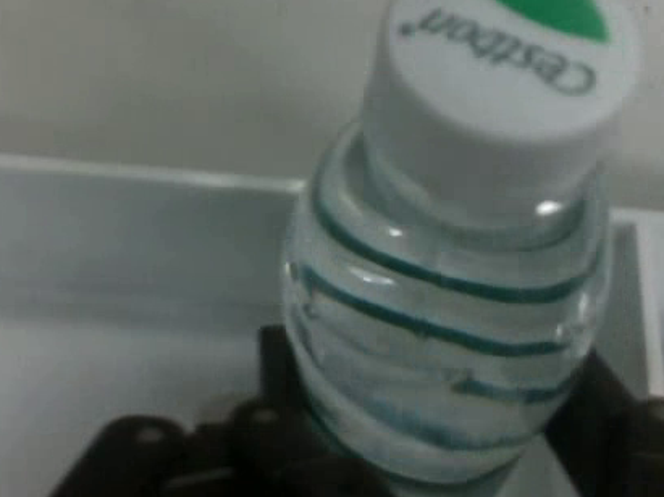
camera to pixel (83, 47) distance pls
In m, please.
~0.346 m
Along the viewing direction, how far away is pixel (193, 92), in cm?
~34.3 cm
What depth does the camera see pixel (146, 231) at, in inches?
~10.5 in
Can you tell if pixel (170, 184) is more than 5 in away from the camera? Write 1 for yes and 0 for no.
1
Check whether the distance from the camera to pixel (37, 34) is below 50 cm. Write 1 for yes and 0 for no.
1
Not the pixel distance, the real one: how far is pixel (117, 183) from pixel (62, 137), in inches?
~3.7 in
